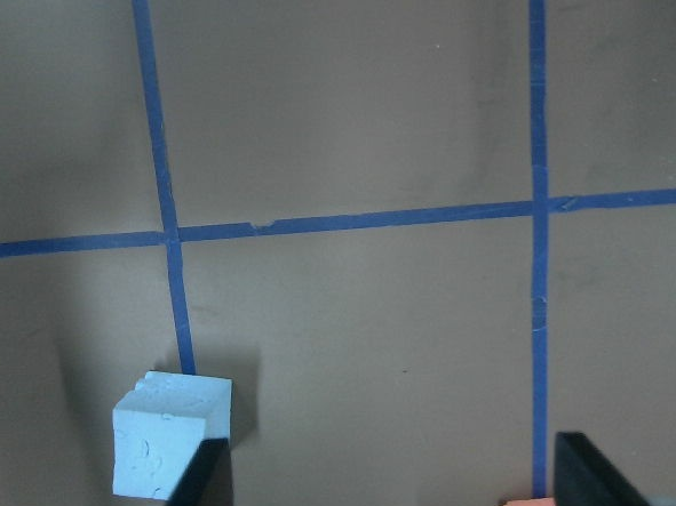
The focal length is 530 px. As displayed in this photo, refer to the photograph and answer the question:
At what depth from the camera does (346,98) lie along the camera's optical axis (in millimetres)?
338

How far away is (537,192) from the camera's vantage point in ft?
1.123

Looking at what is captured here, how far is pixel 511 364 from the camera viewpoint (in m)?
0.367

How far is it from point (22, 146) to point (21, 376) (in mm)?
166

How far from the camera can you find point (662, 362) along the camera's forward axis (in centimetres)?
36.0

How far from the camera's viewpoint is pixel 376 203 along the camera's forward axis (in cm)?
35.0

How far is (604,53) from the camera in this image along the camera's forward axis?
0.323 meters

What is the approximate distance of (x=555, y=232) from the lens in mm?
347

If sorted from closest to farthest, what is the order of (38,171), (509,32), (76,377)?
(509,32)
(38,171)
(76,377)

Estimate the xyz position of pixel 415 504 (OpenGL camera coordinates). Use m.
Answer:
(0.058, -0.187, -0.392)

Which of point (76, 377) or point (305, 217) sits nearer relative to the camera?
point (305, 217)

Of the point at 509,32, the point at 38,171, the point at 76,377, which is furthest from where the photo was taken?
the point at 76,377

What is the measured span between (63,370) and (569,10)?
417 mm

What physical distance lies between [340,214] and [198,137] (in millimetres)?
105

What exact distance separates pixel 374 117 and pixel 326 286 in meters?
0.116

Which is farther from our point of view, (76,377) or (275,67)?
(76,377)

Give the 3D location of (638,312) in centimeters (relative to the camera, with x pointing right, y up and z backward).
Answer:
(20.3, -4.0, -35.4)

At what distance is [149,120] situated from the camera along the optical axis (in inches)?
13.74

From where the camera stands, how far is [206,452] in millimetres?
136

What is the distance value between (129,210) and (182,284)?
61 mm

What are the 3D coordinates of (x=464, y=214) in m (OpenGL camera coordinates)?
(0.083, 0.026, -0.348)

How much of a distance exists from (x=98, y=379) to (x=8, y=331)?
0.072 metres
